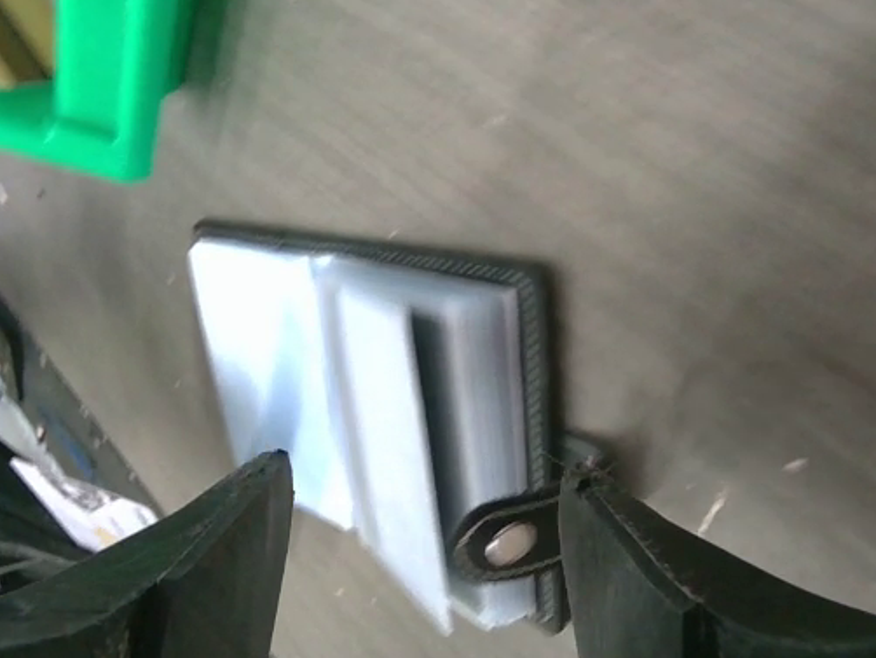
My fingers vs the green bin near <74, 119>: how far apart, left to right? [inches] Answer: 4.0 in to the left
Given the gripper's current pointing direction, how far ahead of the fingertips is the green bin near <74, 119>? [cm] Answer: approx. 11.6 cm
